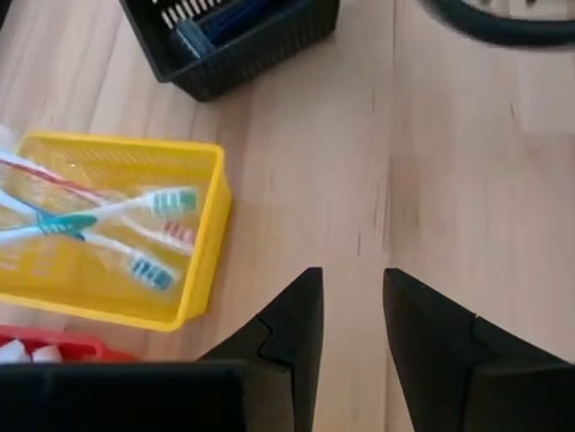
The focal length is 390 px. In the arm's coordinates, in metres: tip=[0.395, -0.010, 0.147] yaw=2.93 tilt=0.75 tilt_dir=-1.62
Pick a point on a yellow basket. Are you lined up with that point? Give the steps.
Yellow basket: at (48, 273)
Where the gripper would land if lowered straight down: (371, 341)
Error right in the picture: about -0.229 m
Error up in the picture: about 0.047 m
Picture right, in the arm's axes = (cos(yaw), sin(yaw)) = (cos(2.93), sin(2.93)) = (-0.978, 0.210)
Picture up, in the arm's axes = (-sin(yaw), cos(yaw)) = (-0.210, -0.978)
Move = error right * picture right + error up * picture up = -0.229 * (-0.978, 0.210) + 0.047 * (-0.210, -0.978) = (0.214, -0.094) m
New position = tip + move = (0.395, -0.010) + (0.214, -0.094) = (0.609, -0.104) m
Length of the move = sqrt(0.214^2 + (-0.094)^2) = 0.234 m
Lined up (within 0.02 m)? 0.234 >= 0.02, so no
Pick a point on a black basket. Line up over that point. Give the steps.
Black basket: at (300, 22)
Where the gripper would land if lowered straight down: (371, 341)
Error right in the picture: about -0.040 m
Error up in the picture: about 0.223 m
Picture right, in the arm's axes = (cos(yaw), sin(yaw)) = (cos(2.93), sin(2.93)) = (-0.978, 0.210)
Picture up, in the arm's axes = (-sin(yaw), cos(yaw)) = (-0.210, -0.978)
Move = error right * picture right + error up * picture up = -0.040 * (-0.978, 0.210) + 0.223 * (-0.210, -0.978) = (-0.008, -0.226) m
New position = tip + move = (0.395, -0.010) + (-0.008, -0.226) = (0.387, -0.236) m
Length of the move = sqrt((-0.008)^2 + (-0.226)^2) = 0.226 m
Already lined up (within 0.02 m)? 0.226 >= 0.02, so no
